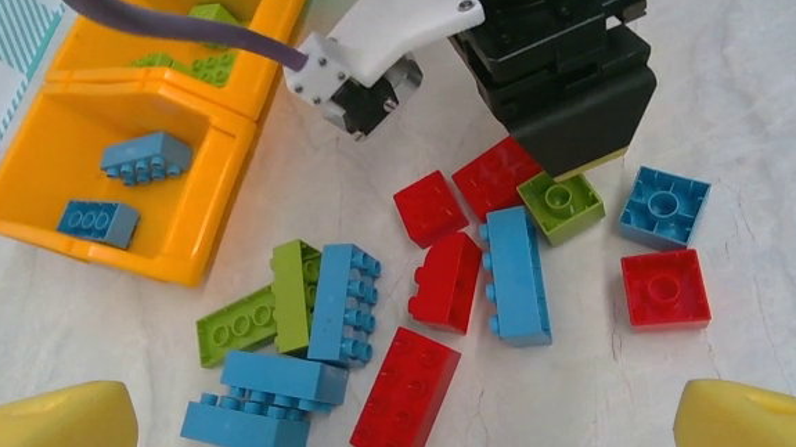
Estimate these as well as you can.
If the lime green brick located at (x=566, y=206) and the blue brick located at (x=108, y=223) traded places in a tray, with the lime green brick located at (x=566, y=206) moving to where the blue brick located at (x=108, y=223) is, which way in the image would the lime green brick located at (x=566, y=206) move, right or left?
Left
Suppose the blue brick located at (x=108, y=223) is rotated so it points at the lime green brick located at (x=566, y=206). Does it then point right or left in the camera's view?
Right
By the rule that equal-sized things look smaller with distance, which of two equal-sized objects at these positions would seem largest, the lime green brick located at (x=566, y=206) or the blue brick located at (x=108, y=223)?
The lime green brick
